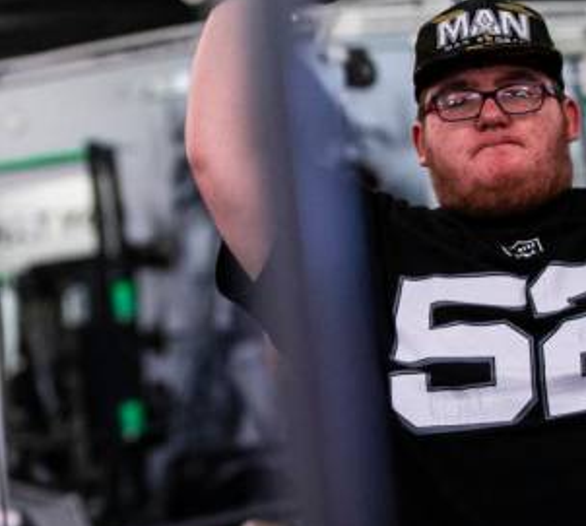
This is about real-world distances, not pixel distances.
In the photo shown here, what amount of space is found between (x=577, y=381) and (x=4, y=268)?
5.78m

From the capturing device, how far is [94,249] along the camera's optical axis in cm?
715

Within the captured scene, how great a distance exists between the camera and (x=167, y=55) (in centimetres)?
556

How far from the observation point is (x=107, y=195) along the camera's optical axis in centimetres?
694

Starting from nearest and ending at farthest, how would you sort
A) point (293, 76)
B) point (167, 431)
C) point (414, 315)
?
point (293, 76)
point (414, 315)
point (167, 431)

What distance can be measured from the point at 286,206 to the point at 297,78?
61 millimetres

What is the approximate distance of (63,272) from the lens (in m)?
7.31

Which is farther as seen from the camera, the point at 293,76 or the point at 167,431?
the point at 167,431

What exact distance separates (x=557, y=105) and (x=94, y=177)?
4.83 metres

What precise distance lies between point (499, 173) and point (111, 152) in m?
4.97

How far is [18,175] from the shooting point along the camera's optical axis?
24.2 feet

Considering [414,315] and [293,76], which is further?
[414,315]

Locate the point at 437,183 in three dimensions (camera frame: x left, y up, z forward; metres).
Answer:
(-0.17, 0.09, 2.05)

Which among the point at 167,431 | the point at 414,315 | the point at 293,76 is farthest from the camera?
the point at 167,431

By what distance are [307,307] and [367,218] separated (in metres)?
1.18

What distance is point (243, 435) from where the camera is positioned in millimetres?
6850

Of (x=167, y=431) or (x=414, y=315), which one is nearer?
(x=414, y=315)

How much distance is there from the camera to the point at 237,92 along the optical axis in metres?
1.93

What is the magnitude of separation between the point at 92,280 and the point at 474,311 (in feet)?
16.9

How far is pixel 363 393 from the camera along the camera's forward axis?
0.93 meters

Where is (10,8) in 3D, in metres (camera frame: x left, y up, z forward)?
(1.03, 0.93, 6.53)

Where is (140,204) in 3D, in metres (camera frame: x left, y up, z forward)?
(0.60, 0.23, 7.06)

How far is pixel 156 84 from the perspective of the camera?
22.3 ft
